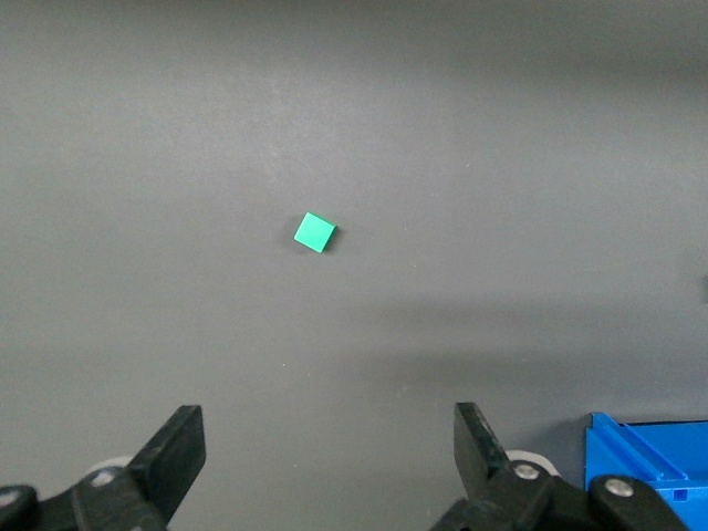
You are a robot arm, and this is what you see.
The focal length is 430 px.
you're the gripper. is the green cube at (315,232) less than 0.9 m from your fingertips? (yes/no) Yes
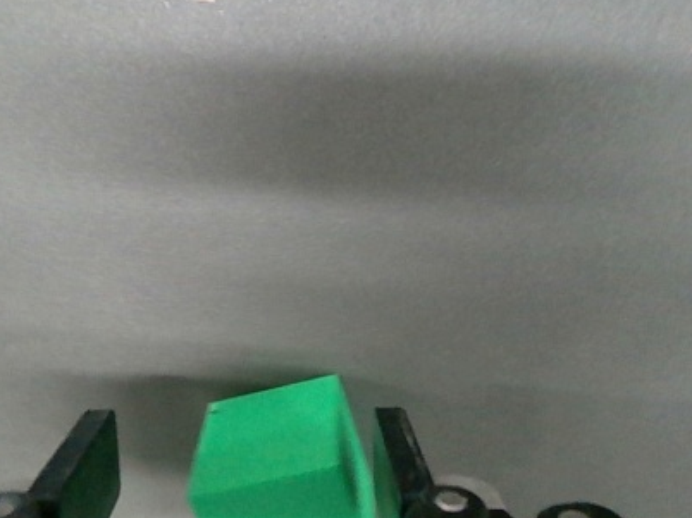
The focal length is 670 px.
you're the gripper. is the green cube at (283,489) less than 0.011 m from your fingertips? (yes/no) No
